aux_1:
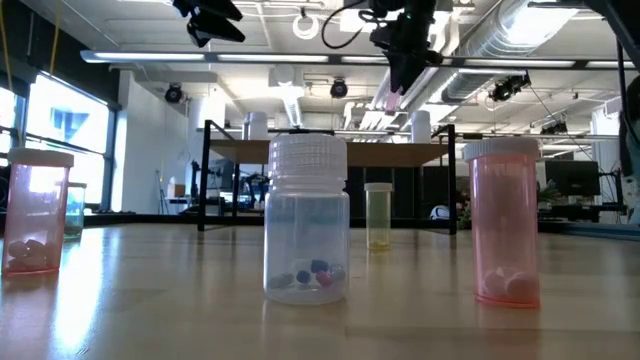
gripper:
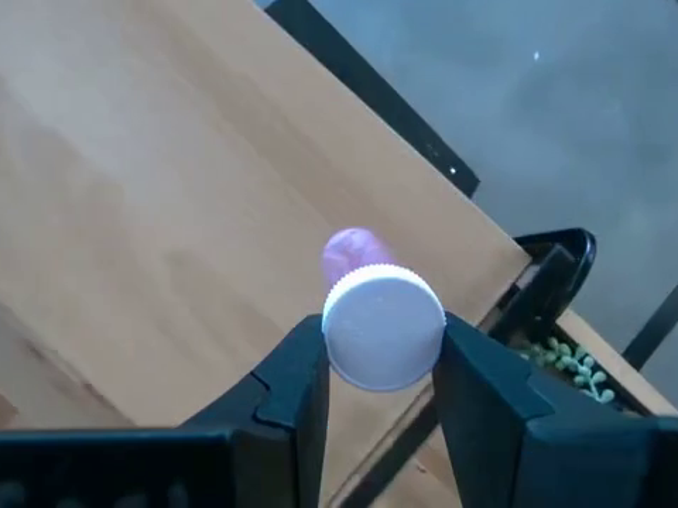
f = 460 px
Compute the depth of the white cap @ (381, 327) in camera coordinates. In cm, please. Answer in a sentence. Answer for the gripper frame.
The distance between the camera and the white cap @ (381, 327) comes out to 9.6 centimeters.
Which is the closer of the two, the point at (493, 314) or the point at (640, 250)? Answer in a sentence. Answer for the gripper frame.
Looking at the point at (493, 314) and the point at (640, 250), the camera sits closer to the point at (493, 314).
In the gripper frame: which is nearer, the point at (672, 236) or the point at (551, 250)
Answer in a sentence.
Weighing the point at (672, 236) against the point at (551, 250) for camera distance, the nearer is the point at (551, 250).
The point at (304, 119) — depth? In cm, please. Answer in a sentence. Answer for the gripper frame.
The point at (304, 119) sits 23.6 centimeters from the camera.
